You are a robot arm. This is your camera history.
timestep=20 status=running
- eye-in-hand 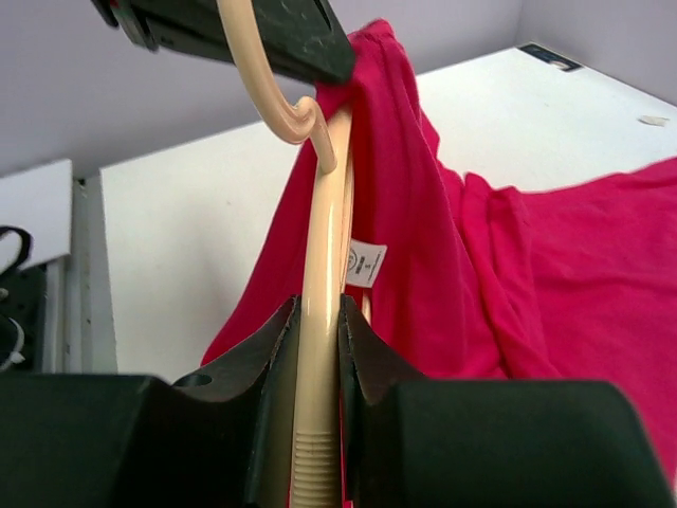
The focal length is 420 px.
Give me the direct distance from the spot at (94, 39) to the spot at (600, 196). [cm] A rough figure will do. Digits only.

58

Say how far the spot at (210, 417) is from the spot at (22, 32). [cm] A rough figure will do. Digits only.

58

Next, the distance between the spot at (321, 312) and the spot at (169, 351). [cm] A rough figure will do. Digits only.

26

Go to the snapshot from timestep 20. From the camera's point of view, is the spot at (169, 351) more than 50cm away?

no

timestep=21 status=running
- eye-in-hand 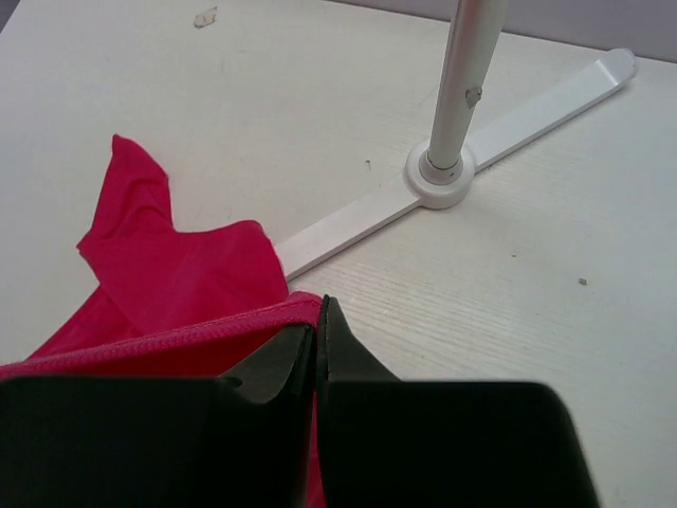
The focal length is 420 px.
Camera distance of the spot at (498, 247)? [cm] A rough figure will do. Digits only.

35

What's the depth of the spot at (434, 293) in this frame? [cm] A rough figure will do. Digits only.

35

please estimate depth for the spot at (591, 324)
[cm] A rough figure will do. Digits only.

32

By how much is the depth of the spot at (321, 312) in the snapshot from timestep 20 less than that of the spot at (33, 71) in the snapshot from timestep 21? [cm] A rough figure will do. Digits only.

36

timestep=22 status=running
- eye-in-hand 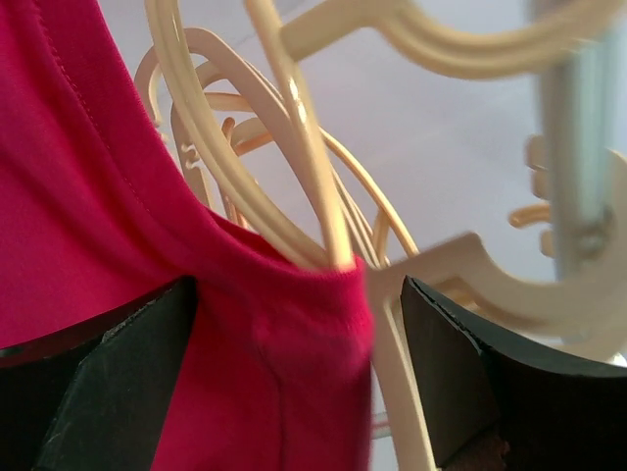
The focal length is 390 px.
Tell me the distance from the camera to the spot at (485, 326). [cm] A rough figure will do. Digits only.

9

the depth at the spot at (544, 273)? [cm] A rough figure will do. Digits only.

50

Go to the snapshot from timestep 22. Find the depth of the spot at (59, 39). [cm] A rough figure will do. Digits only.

12

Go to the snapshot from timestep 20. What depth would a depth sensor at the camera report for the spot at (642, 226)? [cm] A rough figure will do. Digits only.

37

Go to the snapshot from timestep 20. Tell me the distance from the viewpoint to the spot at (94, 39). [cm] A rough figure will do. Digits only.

47

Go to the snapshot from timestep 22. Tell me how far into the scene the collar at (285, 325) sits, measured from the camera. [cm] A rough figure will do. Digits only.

12

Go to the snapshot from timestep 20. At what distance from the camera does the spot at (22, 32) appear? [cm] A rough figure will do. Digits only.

44

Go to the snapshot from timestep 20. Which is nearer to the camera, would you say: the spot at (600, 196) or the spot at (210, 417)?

spot at (210, 417)

